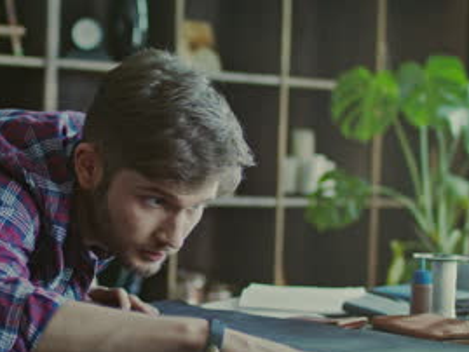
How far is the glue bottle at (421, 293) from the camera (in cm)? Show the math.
Opposite edges: (421, 268), (421, 313)
Actual size ≈ 8.7 cm
Apparent size = 313 - 268 = 45 px
Focal length ≈ 920 px
Depth = focal length × actual size / apparent size = 920 × 8.7 / 45 = 177.9 cm
